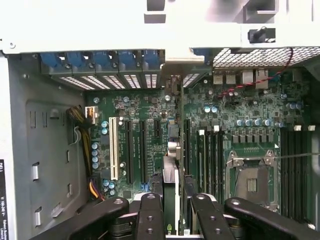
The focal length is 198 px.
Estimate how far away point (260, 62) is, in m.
0.23
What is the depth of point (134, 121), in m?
0.28
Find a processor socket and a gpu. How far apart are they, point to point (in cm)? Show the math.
Processor socket: pixel (250, 182), depth ≈ 28.7 cm
Gpu: pixel (170, 175), depth ≈ 14.4 cm
Offset across the image ≈ 13.5 cm
Depth offset = 28.7 − 14.4 = 14.3 cm
Distance = √(offset across the image² + depth offset²) = √(13.5² + 14.3²) = 19.7 cm
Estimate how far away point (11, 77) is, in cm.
13.5
